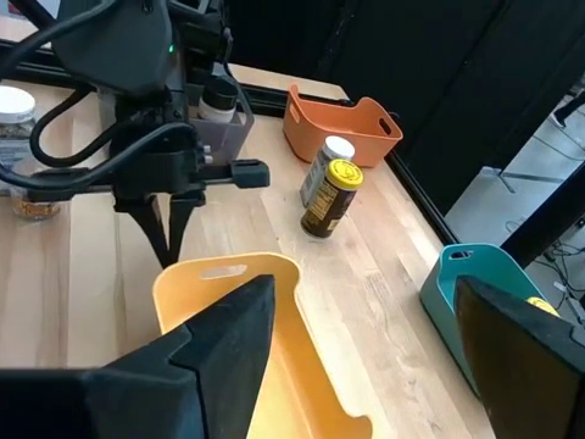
Which way is the jar near <10, 120> from the fingertips, left or right, and how far? (Unit: millimeters) A rough figure will do.
Answer:
left 306
how far is the jar near <10, 120> in front of gripper along the direction its pointing
(Unit: millimeters) A rough figure will do.
Answer:
275
